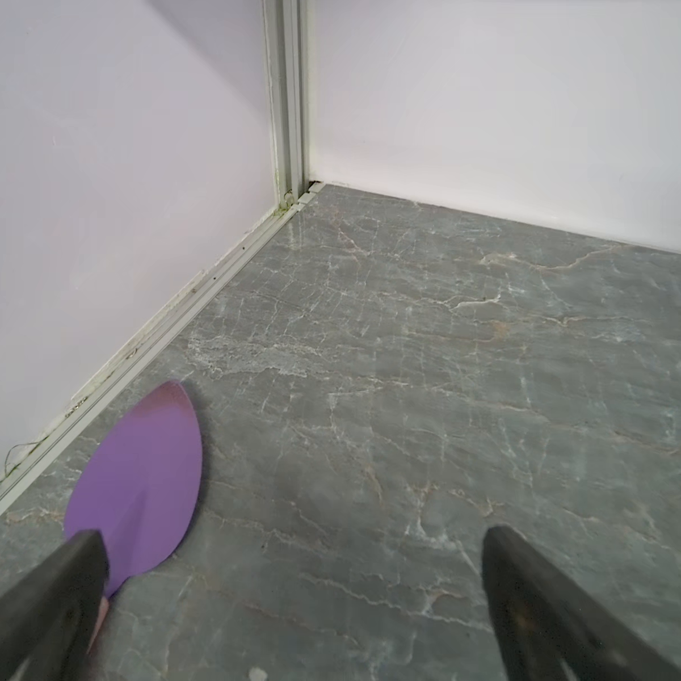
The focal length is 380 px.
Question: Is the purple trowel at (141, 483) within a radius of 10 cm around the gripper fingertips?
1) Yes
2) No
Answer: 2

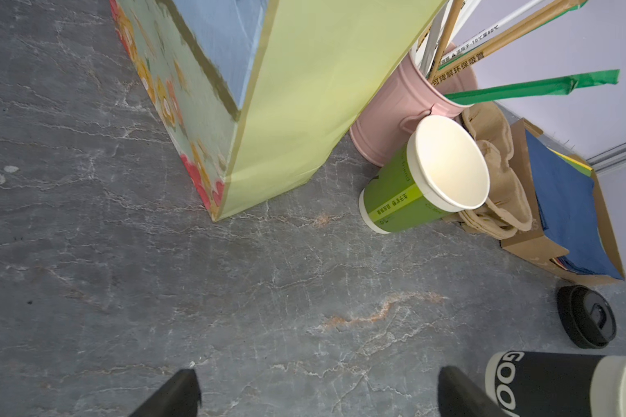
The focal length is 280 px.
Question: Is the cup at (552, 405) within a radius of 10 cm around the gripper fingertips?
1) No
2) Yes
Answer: 1

